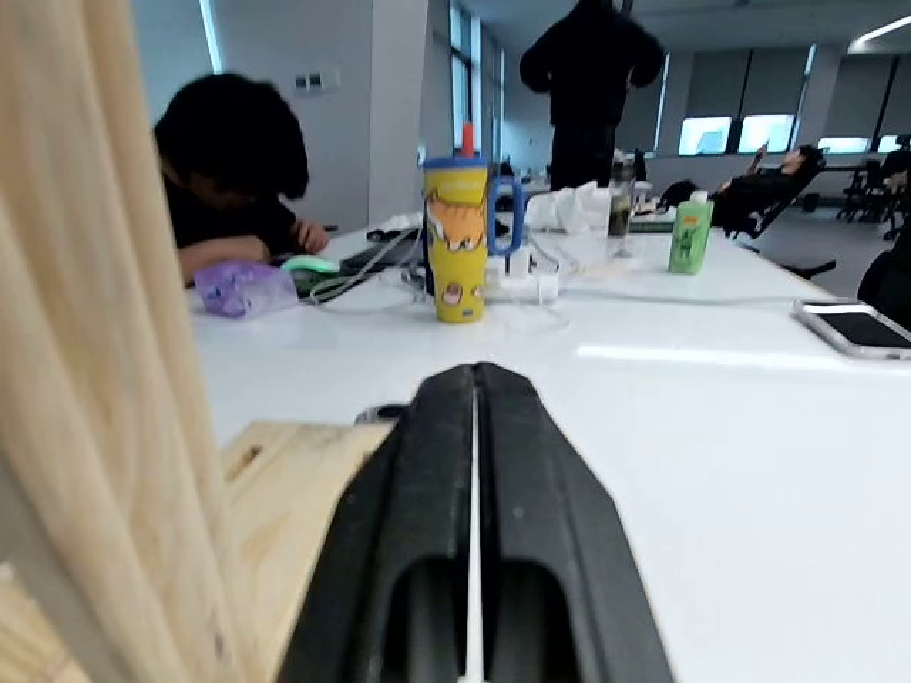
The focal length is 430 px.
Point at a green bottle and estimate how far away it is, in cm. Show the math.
Location: (693, 214)
Endpoints: (685, 271), (698, 191)
Apparent size = √((698 - 685)² + (271 - 191)²) = 81 px
Physical size ≈ 14.0 cm
Depth = focal length · physical size / apparent size = 430 · 14.0 / 81 = 74.3 cm
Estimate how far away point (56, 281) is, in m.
0.066
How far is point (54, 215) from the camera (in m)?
0.064
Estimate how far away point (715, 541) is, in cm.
24.1
